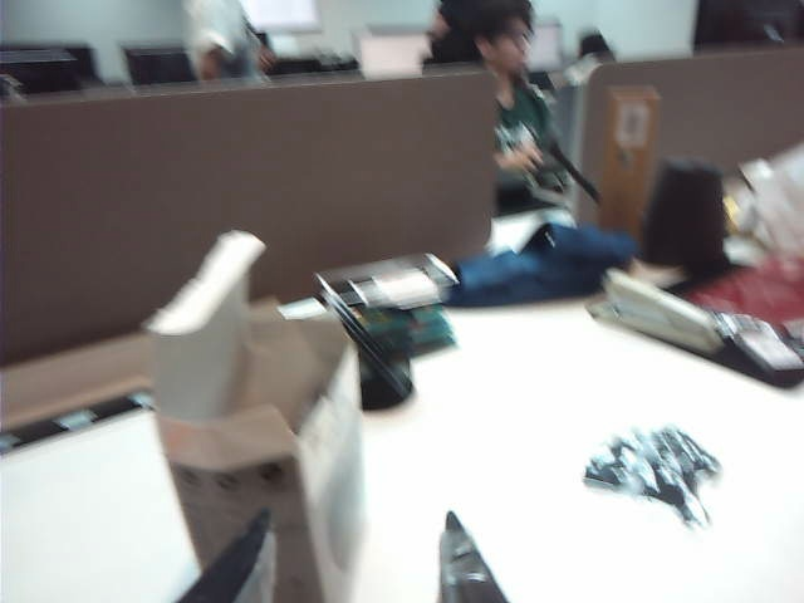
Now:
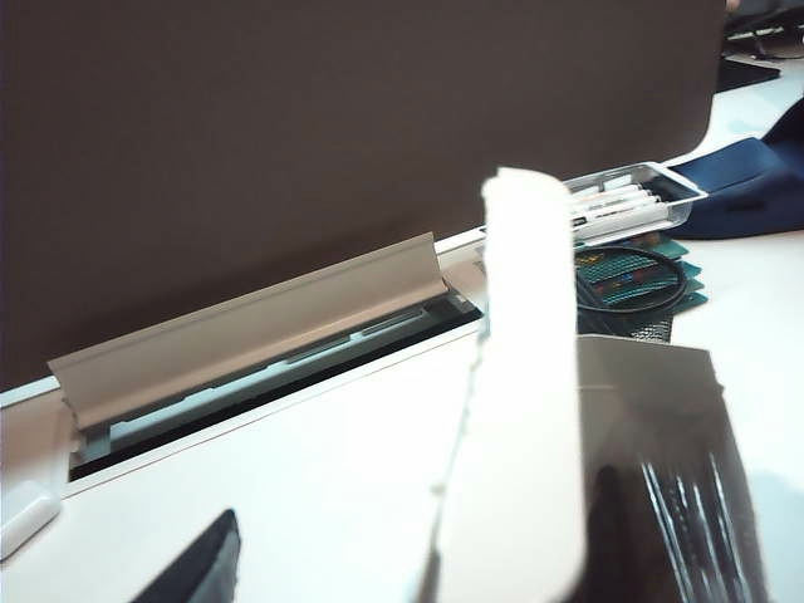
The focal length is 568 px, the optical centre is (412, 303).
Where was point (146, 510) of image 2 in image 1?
[29, 476]
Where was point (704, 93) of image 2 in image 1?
[485, 215]
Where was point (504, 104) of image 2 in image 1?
[335, 212]
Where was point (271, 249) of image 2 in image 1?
[150, 303]
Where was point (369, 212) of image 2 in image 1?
hidden
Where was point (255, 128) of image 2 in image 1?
[145, 215]
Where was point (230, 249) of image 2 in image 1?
[117, 300]
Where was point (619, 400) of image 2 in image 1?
[309, 347]
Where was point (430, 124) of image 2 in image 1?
[279, 221]
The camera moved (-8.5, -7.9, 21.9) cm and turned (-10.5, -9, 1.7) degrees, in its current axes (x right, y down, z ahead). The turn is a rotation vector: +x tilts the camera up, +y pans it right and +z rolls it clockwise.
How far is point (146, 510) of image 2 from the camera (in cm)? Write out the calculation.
Same point in image 1: (29, 476)
Lens distortion: small
Without the rotation = (29, 476) rotated by (10.5, 9, -1.7) degrees = (161, 366)
Disparity in y = 366 − 510 = -144 px
Pixels from centre = 366 − 303 = 63 px
Depth = (focal length × move down − pixels from centre × move ahead) ÷ disparity = (568 × (-7.9) − 63 × 21.9) ÷ (-144) = (-4487.2 − 1379.7) ÷ (-144) = -5866.9 ÷ (-144) = 40.7 cm
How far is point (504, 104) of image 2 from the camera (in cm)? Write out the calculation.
Same point in image 1: (335, 212)
Lens distortion: small
Without the rotation = (335, 212) rotated by (10.5, 9, -1.7) degrees = (419, 103)
Disparity in x = 419 − 504 = -85 px
Pixels from centre = 419 − 412 = 7 px
Depth = (focal length × move right − pixels from centre × move ahead) ÷ disparity = (568 × (-8.5) − 7 × 21.9) ÷ (-85) = (-4828 − 153.3) ÷ (-85) = -4981.3 ÷ (-85) = 58.6 cm
